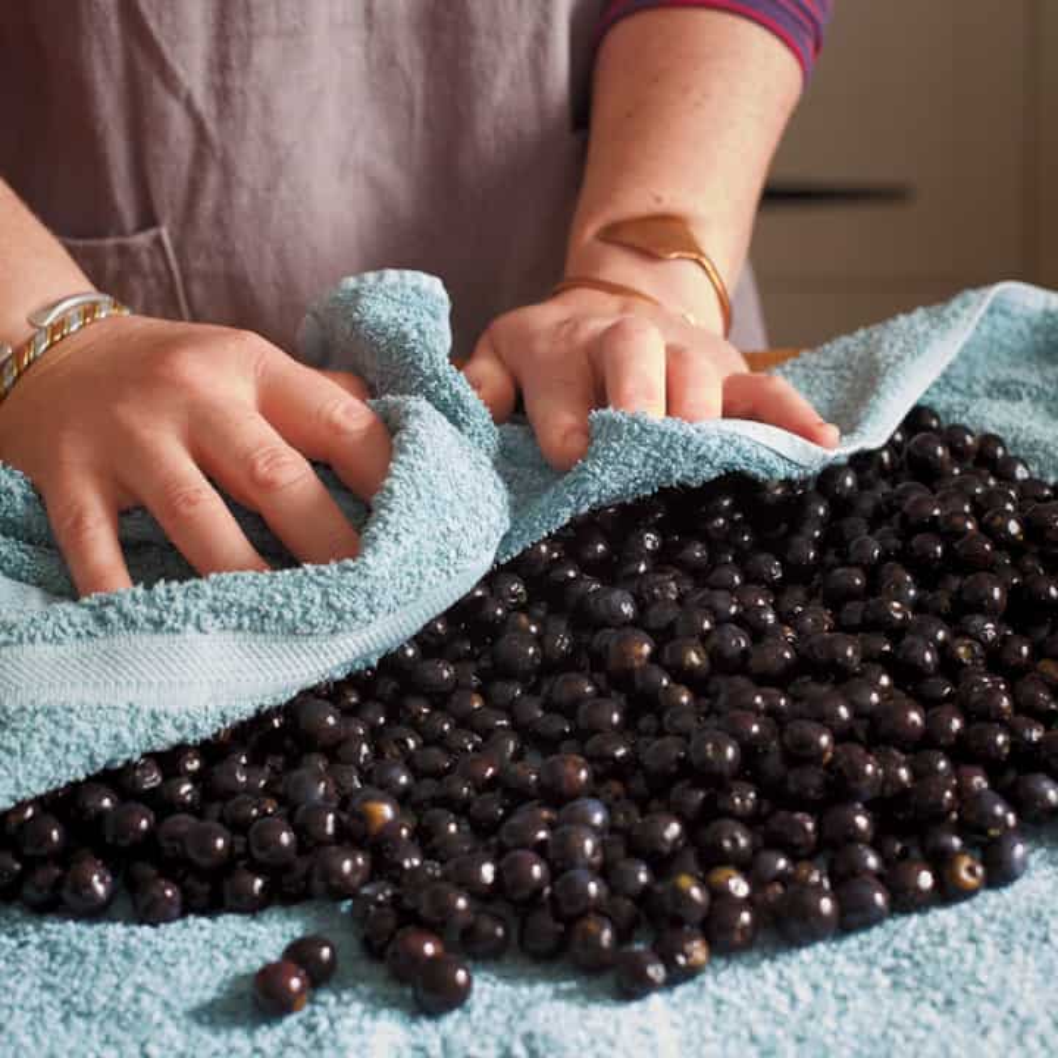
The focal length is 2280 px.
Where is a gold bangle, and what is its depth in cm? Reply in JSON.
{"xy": [614, 290], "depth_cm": 81.6}
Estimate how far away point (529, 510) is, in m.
0.701
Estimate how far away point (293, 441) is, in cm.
71.6
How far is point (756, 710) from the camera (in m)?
0.626
